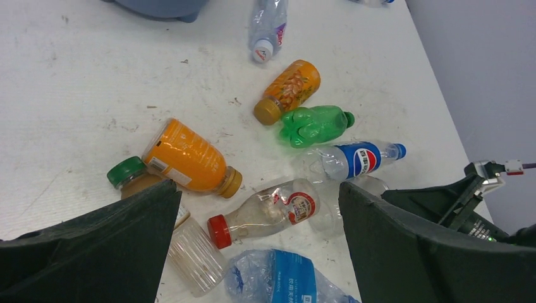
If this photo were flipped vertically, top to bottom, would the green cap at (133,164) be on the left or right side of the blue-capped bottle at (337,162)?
Left.
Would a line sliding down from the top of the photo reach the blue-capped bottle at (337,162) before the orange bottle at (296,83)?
No.
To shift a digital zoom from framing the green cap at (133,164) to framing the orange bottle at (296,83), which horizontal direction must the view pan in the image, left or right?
Right.
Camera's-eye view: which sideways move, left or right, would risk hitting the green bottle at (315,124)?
Right.
